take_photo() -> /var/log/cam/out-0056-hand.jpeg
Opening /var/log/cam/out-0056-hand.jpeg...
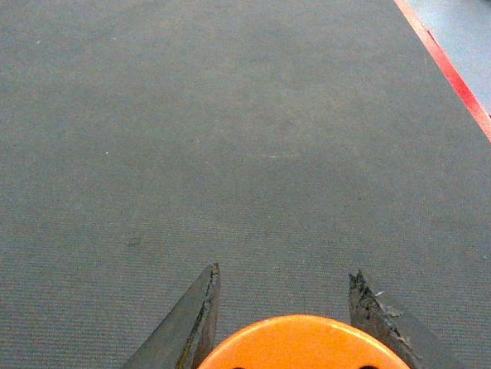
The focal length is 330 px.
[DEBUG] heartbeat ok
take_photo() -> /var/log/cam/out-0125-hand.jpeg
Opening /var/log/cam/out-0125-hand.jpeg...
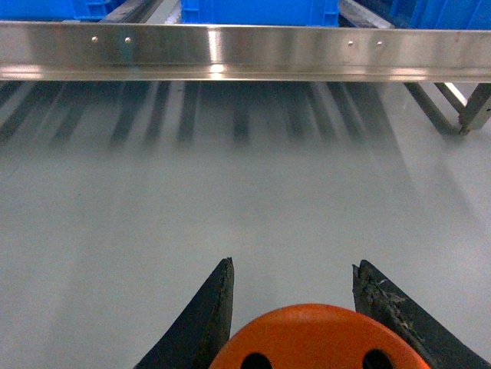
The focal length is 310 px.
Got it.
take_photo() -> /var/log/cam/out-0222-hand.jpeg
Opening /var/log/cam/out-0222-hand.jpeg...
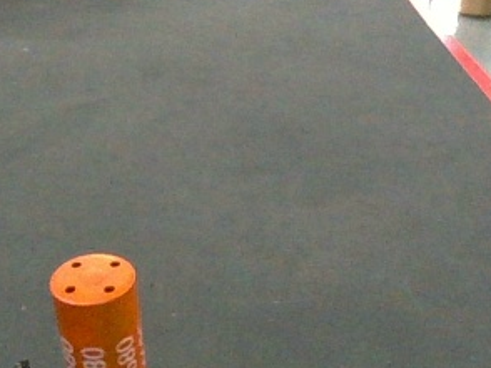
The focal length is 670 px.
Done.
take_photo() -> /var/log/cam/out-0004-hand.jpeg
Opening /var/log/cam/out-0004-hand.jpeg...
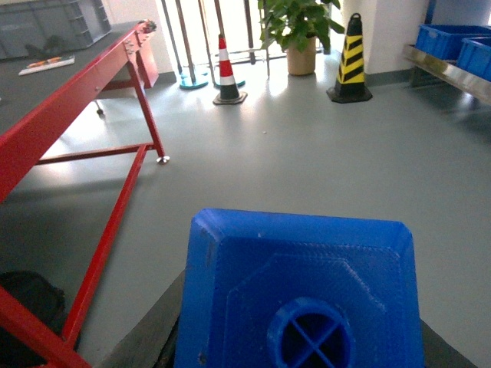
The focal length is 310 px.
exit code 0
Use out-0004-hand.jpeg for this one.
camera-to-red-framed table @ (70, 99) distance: 106 cm
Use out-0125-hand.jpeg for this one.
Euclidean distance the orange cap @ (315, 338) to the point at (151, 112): 105 cm
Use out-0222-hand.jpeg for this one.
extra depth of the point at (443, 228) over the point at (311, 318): 11 cm
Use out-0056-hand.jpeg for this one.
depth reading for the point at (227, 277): 26 cm
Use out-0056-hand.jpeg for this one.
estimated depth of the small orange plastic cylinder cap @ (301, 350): 7 cm
